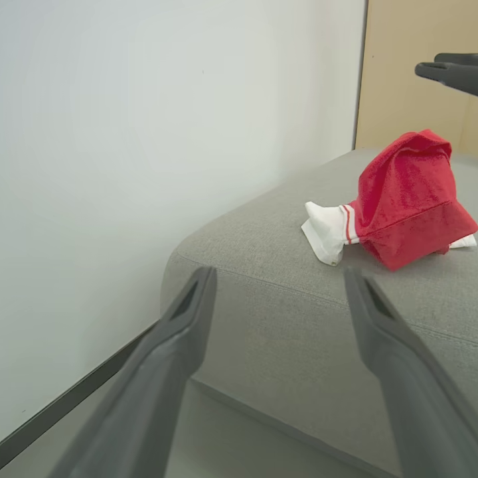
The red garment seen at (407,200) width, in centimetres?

about 11.2 centimetres

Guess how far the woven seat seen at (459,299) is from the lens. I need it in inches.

about 14.3 inches

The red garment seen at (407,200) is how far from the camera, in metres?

about 0.362 metres

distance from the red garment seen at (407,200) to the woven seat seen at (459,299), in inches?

about 4.9 inches

